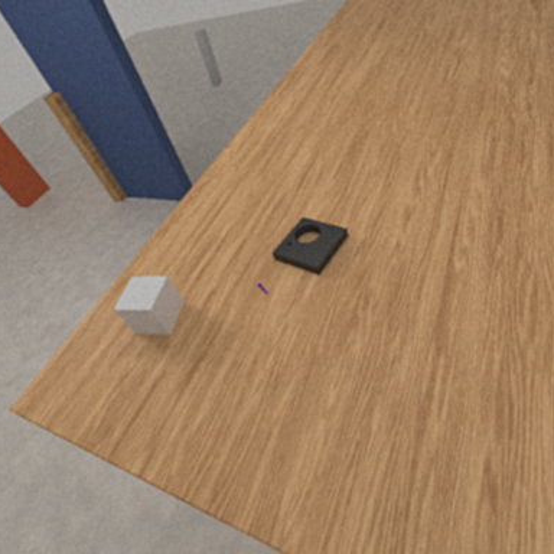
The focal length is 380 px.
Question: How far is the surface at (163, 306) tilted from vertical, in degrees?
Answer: 0

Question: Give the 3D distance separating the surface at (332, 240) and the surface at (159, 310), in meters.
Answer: 0.23

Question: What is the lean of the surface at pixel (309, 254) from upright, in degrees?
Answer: 89

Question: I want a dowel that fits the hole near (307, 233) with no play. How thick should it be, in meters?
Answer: 0.04

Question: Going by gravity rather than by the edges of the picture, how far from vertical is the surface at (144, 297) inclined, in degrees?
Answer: 90

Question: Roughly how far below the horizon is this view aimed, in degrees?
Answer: 46

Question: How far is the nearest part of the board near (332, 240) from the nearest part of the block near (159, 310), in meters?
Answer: 0.13

